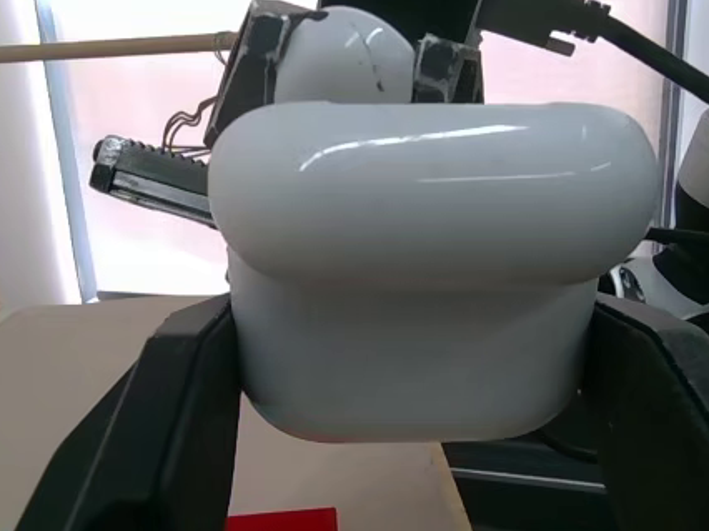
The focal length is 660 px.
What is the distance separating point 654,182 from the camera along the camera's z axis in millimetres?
77

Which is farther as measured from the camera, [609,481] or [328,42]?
[328,42]

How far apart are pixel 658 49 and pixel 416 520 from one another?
0.24 metres

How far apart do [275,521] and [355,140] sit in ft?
0.81

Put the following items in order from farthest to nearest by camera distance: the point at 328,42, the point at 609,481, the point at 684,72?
the point at 684,72, the point at 328,42, the point at 609,481

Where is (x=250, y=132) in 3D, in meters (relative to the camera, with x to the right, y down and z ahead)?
(-0.012, -0.016, 0.076)

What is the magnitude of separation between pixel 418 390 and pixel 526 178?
34 millimetres

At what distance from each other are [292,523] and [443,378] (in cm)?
22.0

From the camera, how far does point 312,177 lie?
0.239ft

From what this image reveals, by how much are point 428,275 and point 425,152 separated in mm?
14

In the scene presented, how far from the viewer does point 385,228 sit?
0.242 feet

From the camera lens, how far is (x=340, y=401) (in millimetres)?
91

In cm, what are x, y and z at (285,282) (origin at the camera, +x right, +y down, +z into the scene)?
(-0.9, 0.2, 8.1)

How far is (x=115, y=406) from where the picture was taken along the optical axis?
0.225ft

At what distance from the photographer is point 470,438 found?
94 millimetres

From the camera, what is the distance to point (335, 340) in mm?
87

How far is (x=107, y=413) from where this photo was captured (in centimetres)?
6.8

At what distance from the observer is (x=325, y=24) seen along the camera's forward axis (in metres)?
0.12

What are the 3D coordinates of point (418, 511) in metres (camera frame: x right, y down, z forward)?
(0.032, 0.125, 0.328)

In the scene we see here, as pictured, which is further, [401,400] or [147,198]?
[147,198]

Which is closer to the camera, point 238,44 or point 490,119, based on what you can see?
point 490,119

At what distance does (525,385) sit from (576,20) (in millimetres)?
120

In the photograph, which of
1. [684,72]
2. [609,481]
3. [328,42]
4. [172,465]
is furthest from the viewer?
[684,72]
